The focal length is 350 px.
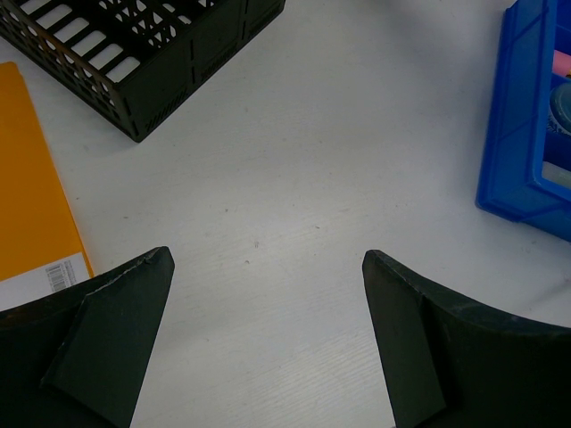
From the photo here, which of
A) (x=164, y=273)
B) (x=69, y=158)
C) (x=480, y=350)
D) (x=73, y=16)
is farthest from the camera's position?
(x=73, y=16)

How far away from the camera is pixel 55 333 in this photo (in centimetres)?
7.6

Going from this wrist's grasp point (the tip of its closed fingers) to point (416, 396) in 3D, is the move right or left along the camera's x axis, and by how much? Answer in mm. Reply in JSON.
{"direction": "right", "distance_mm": 42}

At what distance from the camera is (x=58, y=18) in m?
0.371

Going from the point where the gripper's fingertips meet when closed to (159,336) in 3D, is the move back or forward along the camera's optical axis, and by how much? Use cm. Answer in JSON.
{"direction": "forward", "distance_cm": 15.8}

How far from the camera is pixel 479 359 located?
6.2 cm

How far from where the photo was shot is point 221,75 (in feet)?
1.289

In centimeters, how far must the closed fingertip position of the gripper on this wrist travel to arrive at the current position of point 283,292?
19.8

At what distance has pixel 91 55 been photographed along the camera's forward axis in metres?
0.364

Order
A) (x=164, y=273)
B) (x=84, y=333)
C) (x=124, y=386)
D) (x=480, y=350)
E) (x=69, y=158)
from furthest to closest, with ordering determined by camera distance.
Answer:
(x=69, y=158)
(x=164, y=273)
(x=124, y=386)
(x=84, y=333)
(x=480, y=350)

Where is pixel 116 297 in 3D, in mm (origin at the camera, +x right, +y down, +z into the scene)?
(-48, 24, 102)

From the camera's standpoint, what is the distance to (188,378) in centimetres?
30.2

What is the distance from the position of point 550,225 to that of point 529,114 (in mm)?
129

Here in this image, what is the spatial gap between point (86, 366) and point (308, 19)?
1.521 ft

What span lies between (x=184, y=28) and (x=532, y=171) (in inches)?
13.72

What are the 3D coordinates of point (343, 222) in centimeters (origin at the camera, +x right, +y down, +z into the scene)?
(6.9, 0.5, 37.2)

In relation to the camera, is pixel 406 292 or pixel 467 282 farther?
pixel 467 282

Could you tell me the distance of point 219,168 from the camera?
361 mm

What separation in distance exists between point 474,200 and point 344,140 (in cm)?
17.0

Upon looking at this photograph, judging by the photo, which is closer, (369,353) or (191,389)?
(191,389)

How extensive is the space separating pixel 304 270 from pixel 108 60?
303mm

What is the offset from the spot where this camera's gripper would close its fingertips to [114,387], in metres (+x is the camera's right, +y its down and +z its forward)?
(-0.043, 0.033, -0.048)

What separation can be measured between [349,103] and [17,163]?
0.350 m

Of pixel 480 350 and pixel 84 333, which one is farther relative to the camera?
pixel 84 333

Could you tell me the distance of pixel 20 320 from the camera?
0.073 m

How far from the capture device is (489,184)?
0.398 metres

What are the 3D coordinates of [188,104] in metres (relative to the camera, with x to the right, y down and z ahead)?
(-0.097, -0.121, 0.375)
